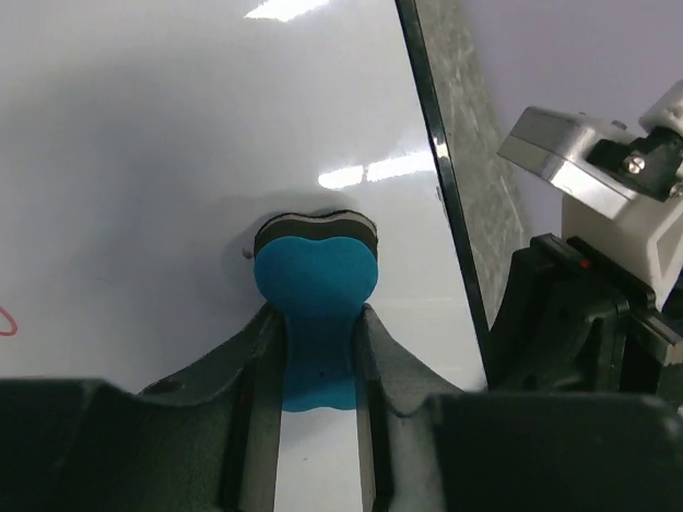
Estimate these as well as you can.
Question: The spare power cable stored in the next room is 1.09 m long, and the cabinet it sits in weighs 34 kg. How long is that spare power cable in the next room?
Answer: 1.09 m

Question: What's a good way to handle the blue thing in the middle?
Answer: Grip it by its narrow middle and keep the dark felt-like side flat against the board when wiping.

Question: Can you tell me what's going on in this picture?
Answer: A pair of dark gripper fingers is around a blue eraser with a dark felt-like layer, over a shiny white board. A small red mark shows at the left of the board. At the right, past the board's dark edge, there is some black and silver machinery.

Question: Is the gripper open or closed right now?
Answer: Closed around the eraser

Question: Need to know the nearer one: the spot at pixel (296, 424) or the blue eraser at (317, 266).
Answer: The blue eraser at (317, 266) is the nearer one.

